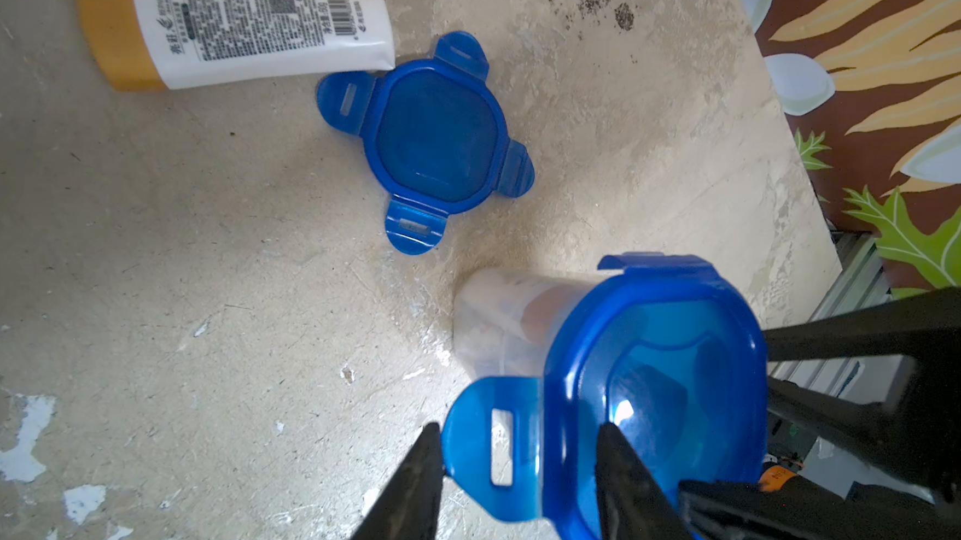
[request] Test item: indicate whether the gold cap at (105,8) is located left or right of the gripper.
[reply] left
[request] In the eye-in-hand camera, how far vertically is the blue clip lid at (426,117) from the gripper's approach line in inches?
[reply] 1.9 up
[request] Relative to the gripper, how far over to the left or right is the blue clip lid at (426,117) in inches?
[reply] 2.2 left
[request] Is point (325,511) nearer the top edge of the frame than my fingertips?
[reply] no
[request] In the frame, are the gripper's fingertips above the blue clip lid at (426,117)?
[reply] no
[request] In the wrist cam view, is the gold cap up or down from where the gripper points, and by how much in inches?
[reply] 3.9 up
